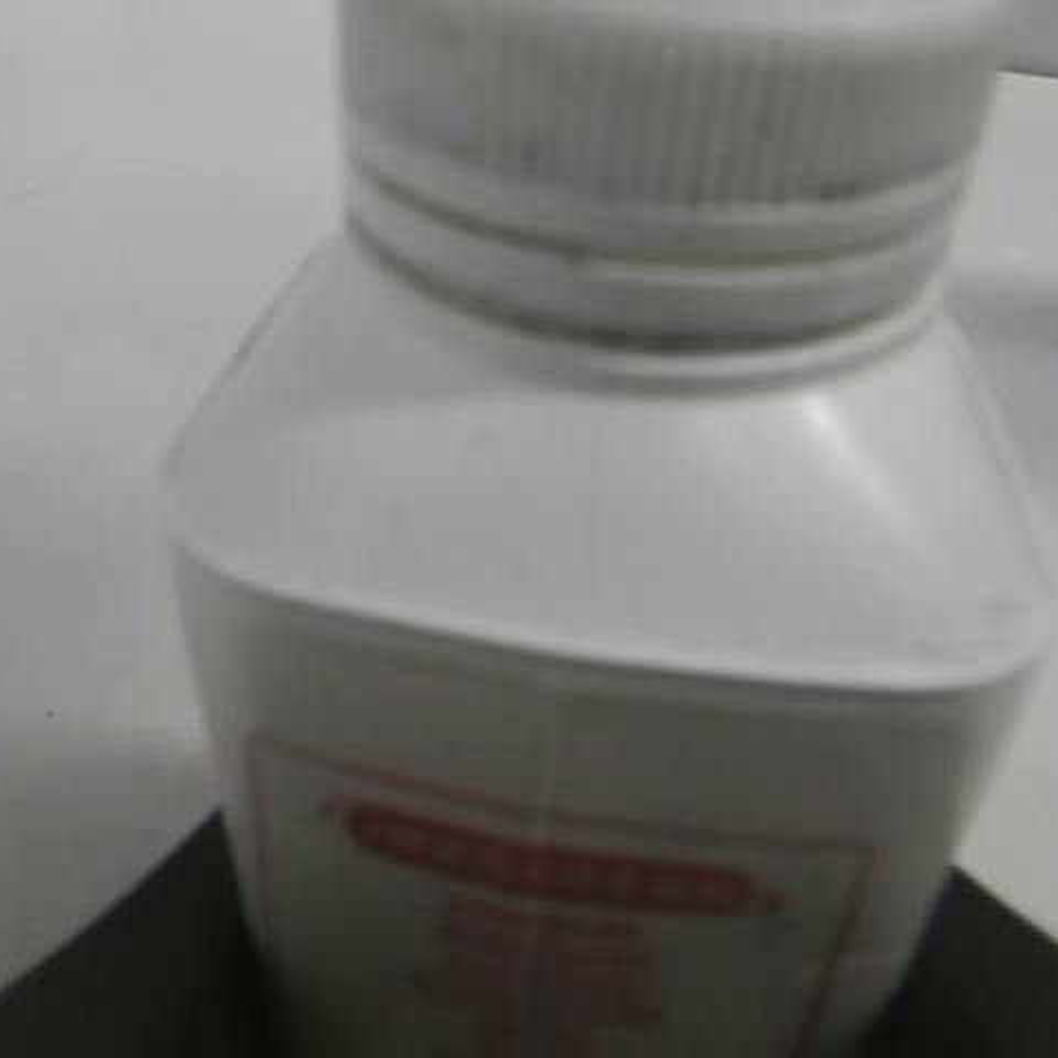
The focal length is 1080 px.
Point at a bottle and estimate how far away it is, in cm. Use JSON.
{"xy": [616, 585], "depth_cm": 19.7}
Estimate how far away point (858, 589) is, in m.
0.202
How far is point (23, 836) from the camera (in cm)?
15.0
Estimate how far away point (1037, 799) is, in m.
0.170
